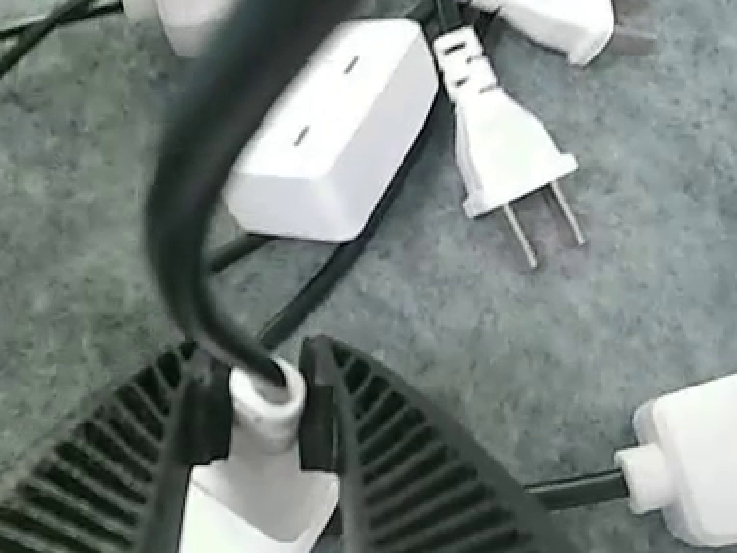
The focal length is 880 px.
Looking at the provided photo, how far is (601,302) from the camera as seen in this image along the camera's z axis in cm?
19.6

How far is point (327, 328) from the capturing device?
18.9 centimetres

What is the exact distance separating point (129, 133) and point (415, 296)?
0.075 metres

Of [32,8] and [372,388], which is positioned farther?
[32,8]

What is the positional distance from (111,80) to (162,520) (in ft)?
0.440

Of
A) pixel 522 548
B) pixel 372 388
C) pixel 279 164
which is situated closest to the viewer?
pixel 522 548

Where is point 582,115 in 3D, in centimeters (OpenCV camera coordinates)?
(5.0, -3.8, 20.9)

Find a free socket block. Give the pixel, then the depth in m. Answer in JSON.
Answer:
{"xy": [339, 129], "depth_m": 0.161}

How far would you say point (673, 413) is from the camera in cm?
17.5

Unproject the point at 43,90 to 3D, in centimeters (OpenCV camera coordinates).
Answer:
(-7.7, -4.4, 20.2)

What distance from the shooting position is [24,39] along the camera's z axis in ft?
0.626

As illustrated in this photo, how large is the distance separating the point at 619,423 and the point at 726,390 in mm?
23

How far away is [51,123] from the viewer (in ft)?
0.652

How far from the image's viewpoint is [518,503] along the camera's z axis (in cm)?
9.7

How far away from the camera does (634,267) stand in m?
0.199

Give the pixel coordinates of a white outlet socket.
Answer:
(242, 538)

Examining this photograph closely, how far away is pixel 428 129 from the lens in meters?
0.199
